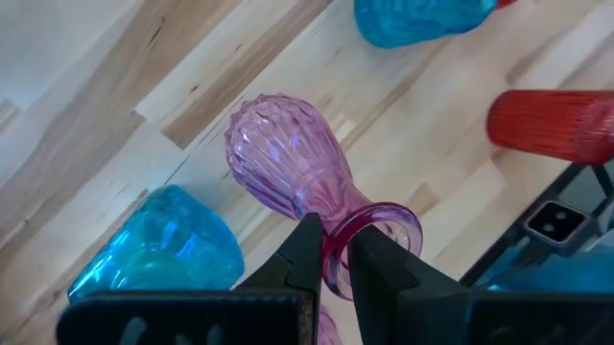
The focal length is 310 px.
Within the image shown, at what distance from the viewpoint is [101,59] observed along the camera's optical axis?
208 mm

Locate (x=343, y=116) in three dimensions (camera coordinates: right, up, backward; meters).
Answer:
(0.030, 0.051, -0.267)

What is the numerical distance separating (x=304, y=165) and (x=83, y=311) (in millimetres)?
115

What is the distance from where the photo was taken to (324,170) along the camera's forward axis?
141mm

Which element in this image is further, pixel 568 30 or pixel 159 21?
pixel 568 30

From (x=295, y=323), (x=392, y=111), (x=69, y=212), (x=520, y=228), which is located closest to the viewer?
(x=295, y=323)

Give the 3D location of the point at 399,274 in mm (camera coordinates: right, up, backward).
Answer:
(19, -21, -65)

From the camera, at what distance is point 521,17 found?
0.29 meters

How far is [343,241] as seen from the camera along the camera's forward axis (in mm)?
96

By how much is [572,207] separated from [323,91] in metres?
0.30

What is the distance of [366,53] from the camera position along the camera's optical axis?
25.8 centimetres

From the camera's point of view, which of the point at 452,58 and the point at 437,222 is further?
the point at 437,222

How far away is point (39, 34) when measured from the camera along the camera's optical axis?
0.20 meters

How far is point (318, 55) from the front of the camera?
24.8 cm

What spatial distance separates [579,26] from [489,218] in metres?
0.22

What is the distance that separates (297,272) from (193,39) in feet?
0.69

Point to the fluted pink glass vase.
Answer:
[287, 168]

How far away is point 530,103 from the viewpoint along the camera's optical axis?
0.28 meters
